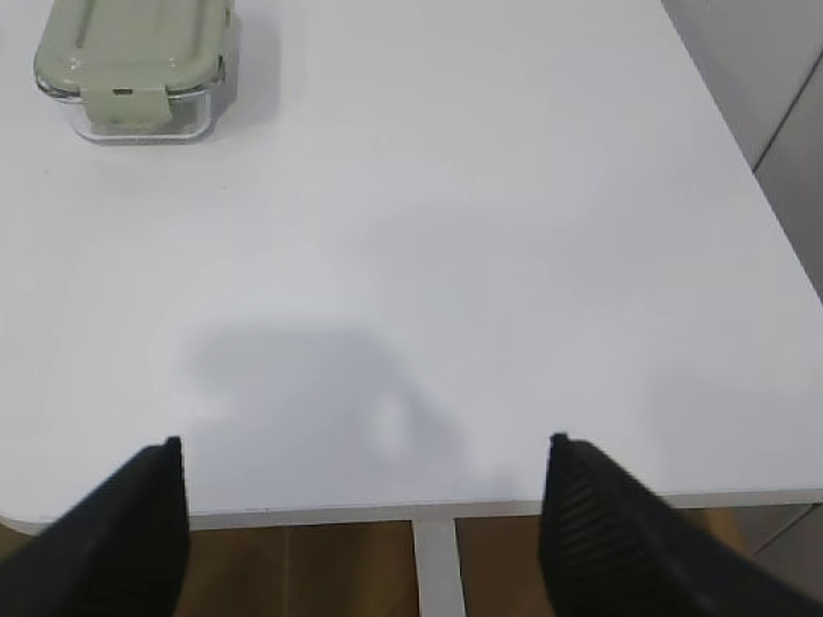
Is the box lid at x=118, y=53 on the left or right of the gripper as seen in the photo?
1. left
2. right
1.
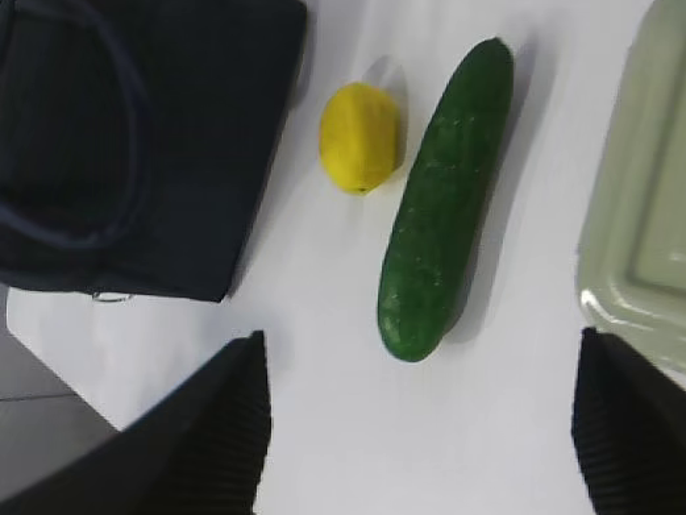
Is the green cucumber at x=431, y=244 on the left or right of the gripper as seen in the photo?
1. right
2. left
1.
